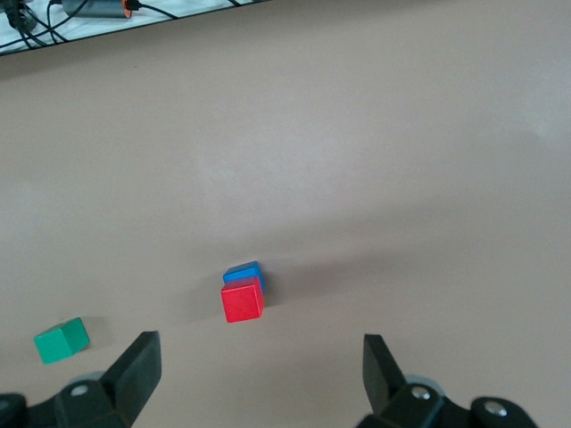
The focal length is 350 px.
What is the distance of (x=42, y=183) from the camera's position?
570 millimetres

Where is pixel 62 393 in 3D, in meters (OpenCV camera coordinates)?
(-0.068, 0.054, 0.104)

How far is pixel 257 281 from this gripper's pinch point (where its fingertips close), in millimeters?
352

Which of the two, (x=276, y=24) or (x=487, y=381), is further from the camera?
(x=487, y=381)

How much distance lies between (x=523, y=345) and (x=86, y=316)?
0.74 m

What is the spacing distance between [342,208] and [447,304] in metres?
0.24

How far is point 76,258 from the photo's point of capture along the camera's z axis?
57.9cm

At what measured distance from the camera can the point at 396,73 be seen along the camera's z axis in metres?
0.54

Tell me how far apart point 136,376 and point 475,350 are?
1.979 feet

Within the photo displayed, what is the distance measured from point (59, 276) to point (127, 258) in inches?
4.88

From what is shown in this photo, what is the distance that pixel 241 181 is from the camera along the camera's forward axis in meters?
0.56

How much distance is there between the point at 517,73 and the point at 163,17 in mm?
561

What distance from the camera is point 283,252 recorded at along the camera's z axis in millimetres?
568

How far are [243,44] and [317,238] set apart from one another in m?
0.33

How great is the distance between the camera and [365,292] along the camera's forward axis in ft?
1.87

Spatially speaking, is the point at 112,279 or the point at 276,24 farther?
the point at 112,279

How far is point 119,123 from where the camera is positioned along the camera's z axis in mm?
558

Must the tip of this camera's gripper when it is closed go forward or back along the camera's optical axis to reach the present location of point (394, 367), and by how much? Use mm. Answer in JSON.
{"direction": "back", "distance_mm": 44}

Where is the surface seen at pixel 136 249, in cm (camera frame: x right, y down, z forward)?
(-25.3, 5.6, 57.5)

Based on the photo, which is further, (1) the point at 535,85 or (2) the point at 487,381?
(2) the point at 487,381

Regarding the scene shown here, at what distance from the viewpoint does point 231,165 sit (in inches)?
21.98

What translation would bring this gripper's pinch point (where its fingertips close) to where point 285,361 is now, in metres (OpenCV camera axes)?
(0.006, 0.188, 0.419)

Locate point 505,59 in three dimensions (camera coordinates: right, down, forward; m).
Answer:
(0.339, -0.244, 0.533)

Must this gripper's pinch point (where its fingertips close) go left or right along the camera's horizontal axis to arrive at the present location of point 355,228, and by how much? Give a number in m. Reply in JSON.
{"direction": "right", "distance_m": 0.121}

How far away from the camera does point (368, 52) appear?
0.54m
